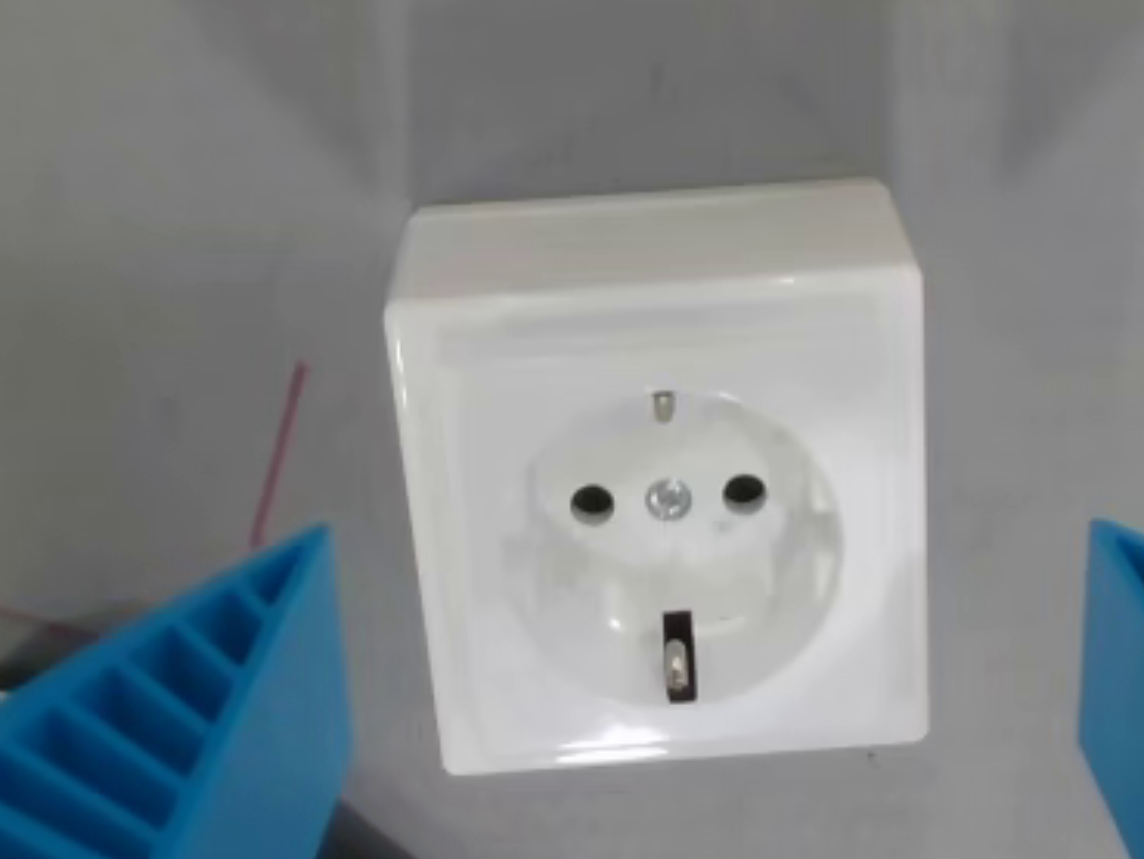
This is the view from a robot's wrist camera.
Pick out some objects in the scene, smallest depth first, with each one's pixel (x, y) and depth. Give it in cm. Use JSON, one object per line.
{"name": "white power socket", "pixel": [665, 454], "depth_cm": 23.0}
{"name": "metal screw", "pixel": [671, 497], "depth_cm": 23.4}

